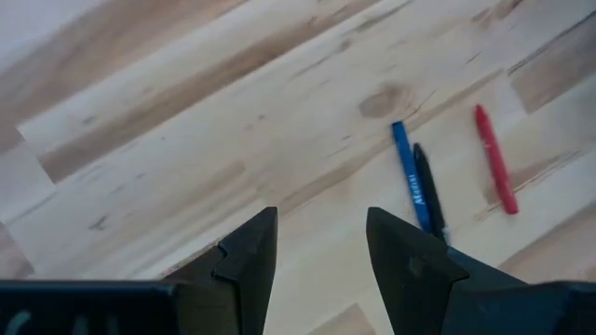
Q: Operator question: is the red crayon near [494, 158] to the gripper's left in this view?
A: Nope.
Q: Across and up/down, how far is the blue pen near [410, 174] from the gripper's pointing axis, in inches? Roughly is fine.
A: Right by 3 inches and down by 1 inch.
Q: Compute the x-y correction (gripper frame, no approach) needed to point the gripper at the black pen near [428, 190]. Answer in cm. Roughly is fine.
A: Right by 8 centimeters and down by 3 centimeters.
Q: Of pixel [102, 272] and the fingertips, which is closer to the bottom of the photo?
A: Pixel [102, 272] is closer to the bottom edge than the fingertips.
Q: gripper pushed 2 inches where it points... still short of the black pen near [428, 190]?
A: Yep.
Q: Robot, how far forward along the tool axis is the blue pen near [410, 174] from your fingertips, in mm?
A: ~111 millimeters.
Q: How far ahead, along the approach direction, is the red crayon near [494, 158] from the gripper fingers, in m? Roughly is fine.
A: ~0.12 meters.
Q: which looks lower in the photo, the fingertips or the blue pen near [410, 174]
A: The fingertips are lower in the photo.
